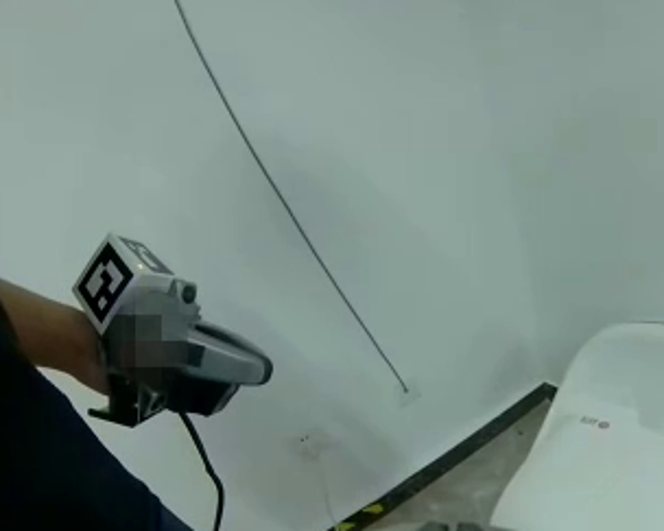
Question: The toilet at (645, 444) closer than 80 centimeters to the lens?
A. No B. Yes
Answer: B.

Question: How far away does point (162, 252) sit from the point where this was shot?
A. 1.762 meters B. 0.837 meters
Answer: B.

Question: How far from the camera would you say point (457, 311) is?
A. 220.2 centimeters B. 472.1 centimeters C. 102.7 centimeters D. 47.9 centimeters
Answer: C.

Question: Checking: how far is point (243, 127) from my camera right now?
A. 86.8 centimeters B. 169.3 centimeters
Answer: A.

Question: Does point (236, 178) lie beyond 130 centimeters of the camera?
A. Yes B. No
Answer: B.

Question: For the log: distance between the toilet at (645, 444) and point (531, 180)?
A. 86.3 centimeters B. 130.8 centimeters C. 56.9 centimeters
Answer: A.

